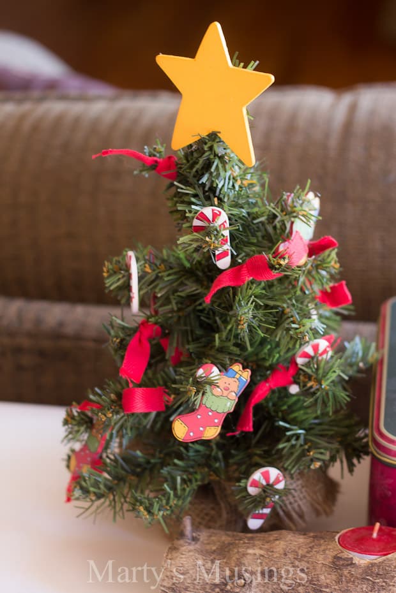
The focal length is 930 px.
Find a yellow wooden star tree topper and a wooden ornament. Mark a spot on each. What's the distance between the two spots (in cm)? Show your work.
Yellow wooden star tree topper: pixel (214, 95), depth: about 52.5 cm
Wooden ornament: pixel (223, 225), depth: about 52.6 cm
Difference in the image plane: about 7.3 cm
Depth difference = 52.6 - 52.5 = 0.1 cm
Straight-line distance = sqrt(difference in the image plane^2 + depth difference^2) = sqrt(7.3^2 + 0.1^2) = 7.3 cm
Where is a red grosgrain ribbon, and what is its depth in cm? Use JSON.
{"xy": [258, 266], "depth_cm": 52.7}
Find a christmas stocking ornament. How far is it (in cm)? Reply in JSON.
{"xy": [212, 403], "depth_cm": 53.7}
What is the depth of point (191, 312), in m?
0.577
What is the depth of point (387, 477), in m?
0.556
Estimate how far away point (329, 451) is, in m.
0.592
